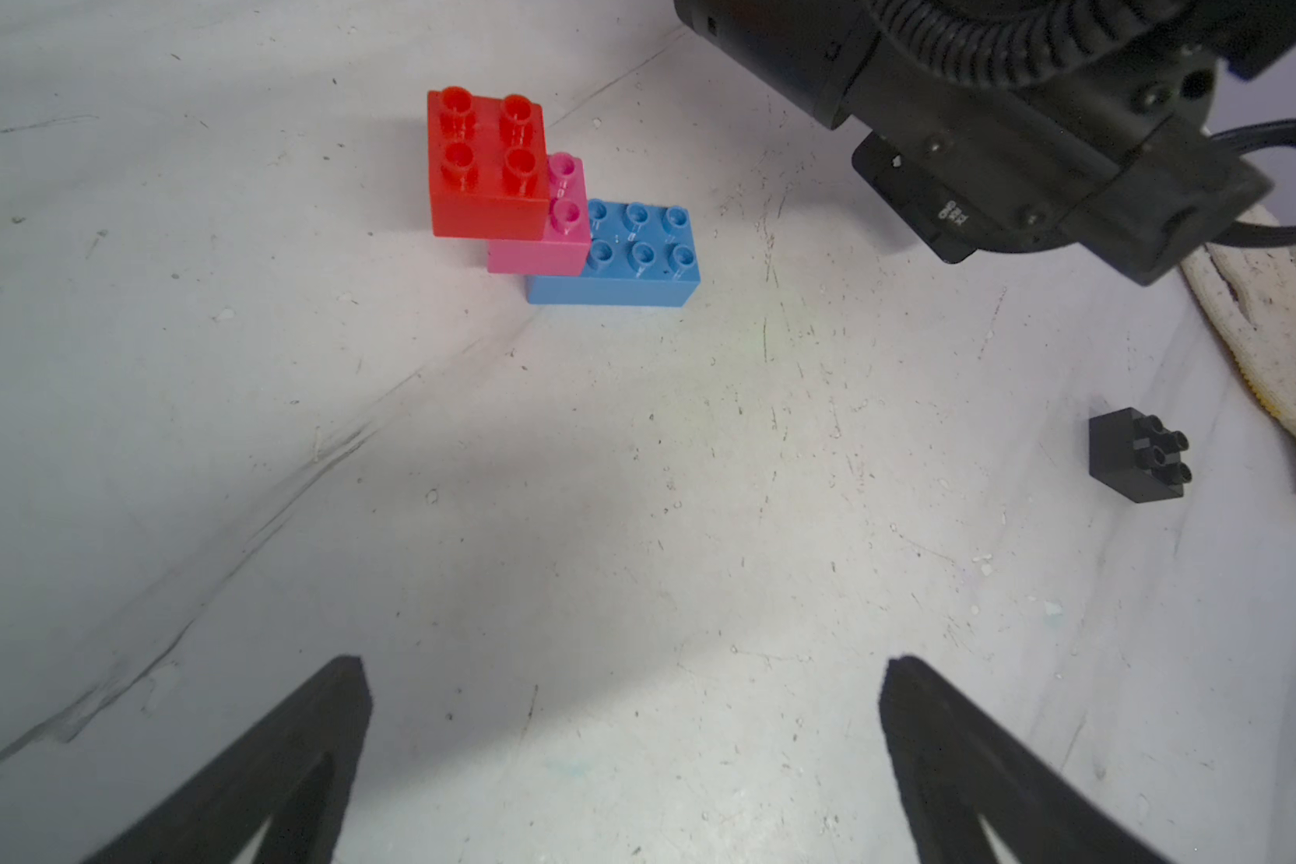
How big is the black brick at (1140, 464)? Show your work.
Actual size ≈ 4.2 cm
Endpoints: (1139, 411), (1141, 502)
Size in the image = sqrt((1141 - 1139)^2 + (502 - 411)^2) = 91 px
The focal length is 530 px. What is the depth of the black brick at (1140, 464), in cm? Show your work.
Depth = focal length * actual size / size in the image = 530 * 4.2 / 91 = 24.5 cm
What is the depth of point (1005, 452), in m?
0.247
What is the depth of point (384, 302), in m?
0.180
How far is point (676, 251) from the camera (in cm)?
19.6
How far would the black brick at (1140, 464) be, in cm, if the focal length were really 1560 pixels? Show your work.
Depth = focal length * actual size / size in the image = 1560 * 4.2 / 91 = 72.0 cm
